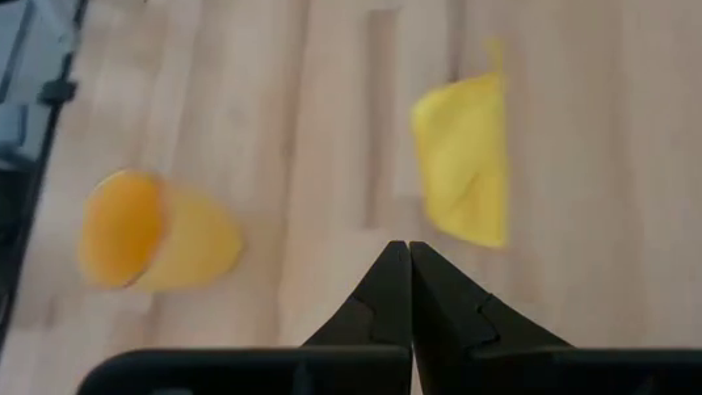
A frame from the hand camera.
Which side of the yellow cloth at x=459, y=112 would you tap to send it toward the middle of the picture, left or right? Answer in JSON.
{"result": "right"}
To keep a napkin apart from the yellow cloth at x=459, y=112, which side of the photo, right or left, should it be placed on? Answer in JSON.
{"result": "left"}
